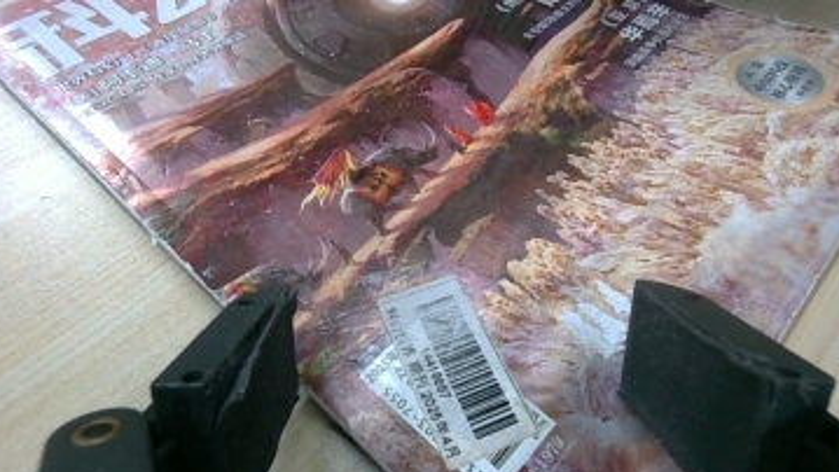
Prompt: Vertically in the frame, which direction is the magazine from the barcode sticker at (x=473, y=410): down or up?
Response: up

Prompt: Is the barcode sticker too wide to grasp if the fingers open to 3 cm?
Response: nope

